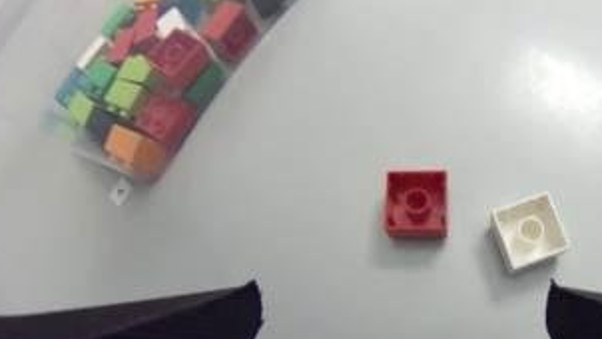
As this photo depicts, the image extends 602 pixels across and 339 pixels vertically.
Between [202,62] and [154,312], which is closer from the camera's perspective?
[154,312]

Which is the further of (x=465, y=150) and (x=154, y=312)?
(x=465, y=150)

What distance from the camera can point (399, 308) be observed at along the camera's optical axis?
227mm

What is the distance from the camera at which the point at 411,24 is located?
29.1 centimetres

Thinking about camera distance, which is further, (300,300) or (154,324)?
(300,300)

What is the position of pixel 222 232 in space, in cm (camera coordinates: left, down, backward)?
(5.0, 3.8, -27.8)

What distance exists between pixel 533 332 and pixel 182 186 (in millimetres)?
234

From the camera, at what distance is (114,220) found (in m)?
0.312

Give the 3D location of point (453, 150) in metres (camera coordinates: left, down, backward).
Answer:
(-0.087, -0.011, -0.249)

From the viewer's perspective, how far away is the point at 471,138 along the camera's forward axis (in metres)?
0.248

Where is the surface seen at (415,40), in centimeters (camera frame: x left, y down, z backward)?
(-7.4, -8.6, -28.5)

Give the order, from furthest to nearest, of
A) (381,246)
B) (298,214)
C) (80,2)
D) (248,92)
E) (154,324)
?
(248,92)
(298,214)
(381,246)
(80,2)
(154,324)

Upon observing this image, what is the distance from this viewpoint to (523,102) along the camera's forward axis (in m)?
0.245

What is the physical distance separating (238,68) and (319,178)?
0.365 feet

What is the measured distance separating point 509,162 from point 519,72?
6.3 cm

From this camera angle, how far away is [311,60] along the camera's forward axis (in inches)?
12.02

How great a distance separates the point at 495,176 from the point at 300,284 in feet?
0.413

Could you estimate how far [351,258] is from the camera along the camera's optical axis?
0.805 ft

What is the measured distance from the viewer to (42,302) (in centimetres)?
31.2

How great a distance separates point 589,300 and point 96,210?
1.070 ft

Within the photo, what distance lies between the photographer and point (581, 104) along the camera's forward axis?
232 mm

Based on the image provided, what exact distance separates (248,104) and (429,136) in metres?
0.125

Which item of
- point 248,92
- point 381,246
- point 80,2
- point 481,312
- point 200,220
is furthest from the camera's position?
point 248,92
